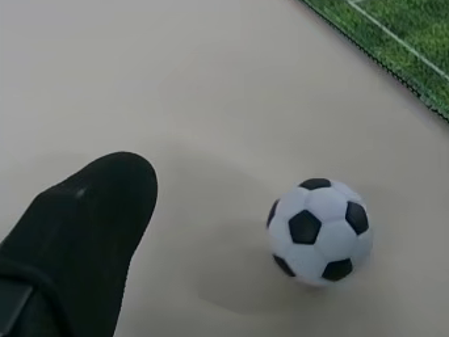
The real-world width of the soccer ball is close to 0.022 m.
